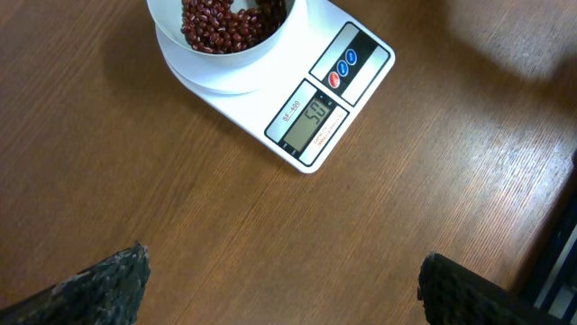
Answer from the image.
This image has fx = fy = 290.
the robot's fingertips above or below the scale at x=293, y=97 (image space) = below
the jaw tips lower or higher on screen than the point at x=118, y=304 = higher
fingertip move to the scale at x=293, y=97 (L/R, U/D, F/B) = 0.004 metres to the right, 0.004 metres up, 0.210 metres forward
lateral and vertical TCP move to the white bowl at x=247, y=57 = 0.034 metres to the left, 0.045 metres up
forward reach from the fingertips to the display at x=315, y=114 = 0.204 metres
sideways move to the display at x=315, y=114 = 0.026 metres to the right
